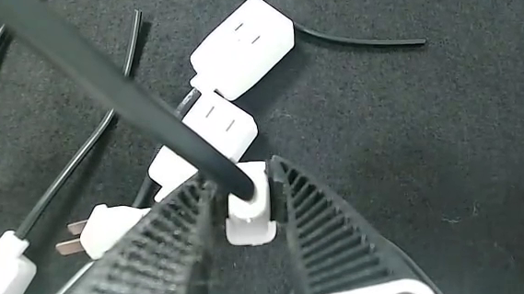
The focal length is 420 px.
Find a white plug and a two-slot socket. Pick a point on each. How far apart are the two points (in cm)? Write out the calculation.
White plug: at (250, 219), depth ≈ 11.5 cm
Two-slot socket: at (221, 125), depth ≈ 18.7 cm
Gap in the image plane ≈ 3.0 cm
Depth gap = 18.7 − 11.5 = 7.2 cm
Straight-line distance = √(gap in the image plane² + depth gap²) = √(3.0² + 7.2²) = 7.8 cm
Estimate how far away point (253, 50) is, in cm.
20.3
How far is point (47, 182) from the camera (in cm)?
21.0
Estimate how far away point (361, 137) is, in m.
0.202
